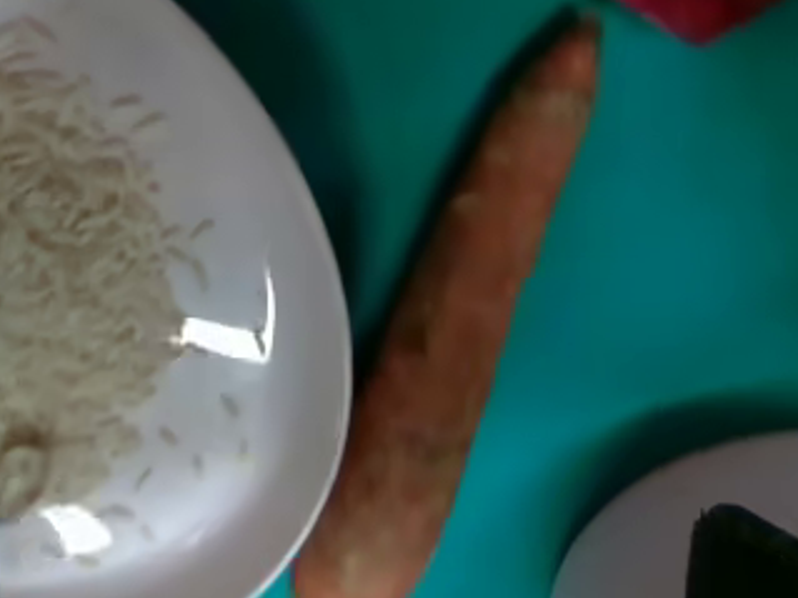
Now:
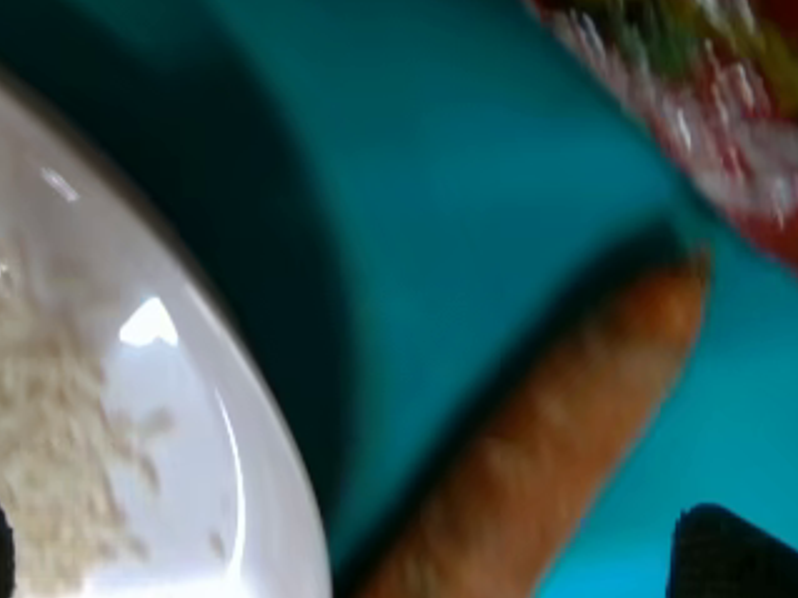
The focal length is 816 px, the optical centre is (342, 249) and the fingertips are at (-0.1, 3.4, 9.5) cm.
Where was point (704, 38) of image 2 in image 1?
out of view
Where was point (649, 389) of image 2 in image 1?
[567, 128]
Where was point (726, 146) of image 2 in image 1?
out of view
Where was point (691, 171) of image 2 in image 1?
out of view
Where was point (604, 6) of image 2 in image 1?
out of view
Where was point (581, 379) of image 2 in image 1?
[516, 129]
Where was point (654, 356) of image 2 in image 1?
[566, 100]
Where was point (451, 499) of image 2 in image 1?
[435, 247]
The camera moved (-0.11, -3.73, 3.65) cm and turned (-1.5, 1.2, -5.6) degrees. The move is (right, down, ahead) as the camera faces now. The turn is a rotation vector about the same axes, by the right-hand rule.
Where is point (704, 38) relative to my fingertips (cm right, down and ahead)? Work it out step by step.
Same point in image 1: out of view, so can't triangulate
Estimated depth ≈ 7.7 cm
Right of the camera = (x - centre x) × depth / focal length = (704 - 342) × 7.7 / 816 = 3.4 cm
Down from the camera = (y - centre y) × depth / focal length = (38 - 249) × 7.7 / 816 = -2.0 cm
From the fingertips = (right, down, depth) - fingertips = (3.4, -2.0, 7.7) - (-0.1, 3.4, 9.5) = (3.5, -5.4, -1.8) cm
Would closing now pinch that exact spot? no
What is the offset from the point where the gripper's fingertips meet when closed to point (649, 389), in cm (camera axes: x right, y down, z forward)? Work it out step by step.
Same point in image 1: (567, 128)
Lens distortion: small
Corrected for the turn = (567, 128) rotated by (1.5, -1.2, 5.6) degrees = (561, 129)
Shift in y = 129 - 389 = -260 px
Pixels from centre = 129 - 249 = -120 px
Depth = (focal length × move down - pixels from centre × move ahead) / shift = (816 × (-3.73) - (-120) × 3.65) / (-260) = (-3043.68 - (-438)) / (-260) = -2605.68 / (-260) = 10.0 cm
Right of the camera = (x - centre x) × depth / focal length = (649 - 342) × 10.0 / 816 = 3.8 cm
Down from the camera = (y - centre y) × depth / focal length = (389 - 249) × 10.0 / 816 = 1.7 cm
From the fingertips = (right, down, depth) - fingertips = (3.8, 1.7, 10.0) - (-0.1, 3.4, 9.5) = (3.9, -1.7, 0.5) cm
Would closing now pinch that exact spot? maybe
